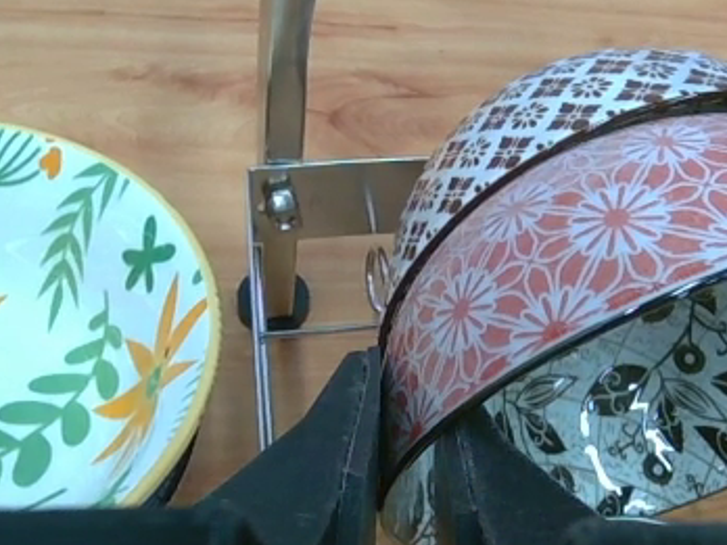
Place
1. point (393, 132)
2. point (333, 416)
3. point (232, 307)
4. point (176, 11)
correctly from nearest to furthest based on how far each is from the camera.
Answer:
point (333, 416) → point (232, 307) → point (393, 132) → point (176, 11)

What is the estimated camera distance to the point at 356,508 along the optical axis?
86 mm

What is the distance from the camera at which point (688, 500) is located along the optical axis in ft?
0.613

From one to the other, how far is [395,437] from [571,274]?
3.7cm

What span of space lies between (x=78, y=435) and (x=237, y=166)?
140 mm

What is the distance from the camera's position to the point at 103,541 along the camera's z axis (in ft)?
0.115

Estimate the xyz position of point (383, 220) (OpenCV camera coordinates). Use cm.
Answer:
(0.6, -1.4, 22.6)

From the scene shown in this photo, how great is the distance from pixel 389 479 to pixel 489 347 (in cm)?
2.8

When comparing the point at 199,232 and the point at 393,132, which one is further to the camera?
the point at 393,132

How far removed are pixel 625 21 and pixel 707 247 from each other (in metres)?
0.325

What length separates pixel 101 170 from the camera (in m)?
0.196

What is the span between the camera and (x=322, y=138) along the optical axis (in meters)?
0.322

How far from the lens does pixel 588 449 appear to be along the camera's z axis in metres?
0.191

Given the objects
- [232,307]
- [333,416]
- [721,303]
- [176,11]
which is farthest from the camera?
[176,11]

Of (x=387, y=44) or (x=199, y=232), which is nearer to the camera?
(x=199, y=232)

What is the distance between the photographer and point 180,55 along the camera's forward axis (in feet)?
1.121

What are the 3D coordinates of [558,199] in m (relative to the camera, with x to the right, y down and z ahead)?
(0.028, -0.011, 0.117)

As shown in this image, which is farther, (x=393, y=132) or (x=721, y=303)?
(x=393, y=132)

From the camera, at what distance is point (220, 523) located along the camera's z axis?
4.1 cm

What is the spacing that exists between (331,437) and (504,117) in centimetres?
6.2

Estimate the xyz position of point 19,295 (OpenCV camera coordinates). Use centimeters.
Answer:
(-8.6, 0.6, 21.1)

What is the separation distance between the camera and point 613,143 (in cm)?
11.9

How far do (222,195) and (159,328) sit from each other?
0.123 m
